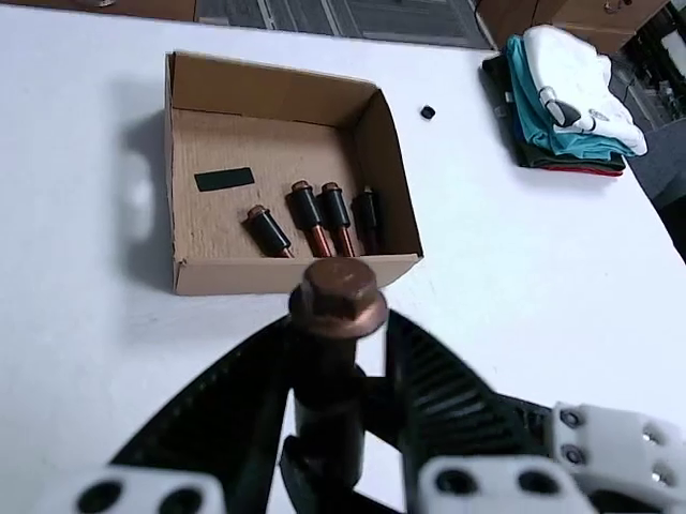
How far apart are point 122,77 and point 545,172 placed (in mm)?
495

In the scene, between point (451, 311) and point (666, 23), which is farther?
point (666, 23)

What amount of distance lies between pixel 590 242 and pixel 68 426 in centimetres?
56.3

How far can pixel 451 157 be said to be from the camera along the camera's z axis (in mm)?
570

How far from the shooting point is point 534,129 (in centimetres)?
59.4

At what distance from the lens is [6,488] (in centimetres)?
29.1

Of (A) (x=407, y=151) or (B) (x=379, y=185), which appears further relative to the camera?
(A) (x=407, y=151)

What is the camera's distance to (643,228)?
0.636 metres

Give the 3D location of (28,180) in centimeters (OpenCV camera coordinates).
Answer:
(-24.9, -6.0, 38.3)

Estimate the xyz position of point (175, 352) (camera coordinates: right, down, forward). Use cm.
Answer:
(-12.6, 7.2, 36.0)

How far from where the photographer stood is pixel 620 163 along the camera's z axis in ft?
2.094

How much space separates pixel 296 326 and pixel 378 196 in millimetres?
367

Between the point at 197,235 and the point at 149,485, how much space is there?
1.149ft

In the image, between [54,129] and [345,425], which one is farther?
[54,129]

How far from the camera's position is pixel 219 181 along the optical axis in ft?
1.434

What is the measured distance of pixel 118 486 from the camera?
0.075m

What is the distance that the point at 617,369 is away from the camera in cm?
50.8

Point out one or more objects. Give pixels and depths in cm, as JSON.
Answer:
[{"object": "cardboard box", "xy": [226, 274], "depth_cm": 35.0}, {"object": "copper bolt", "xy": [338, 295], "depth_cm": 10.8}, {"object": "black sleeve", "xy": [323, 423], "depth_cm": 12.3}]
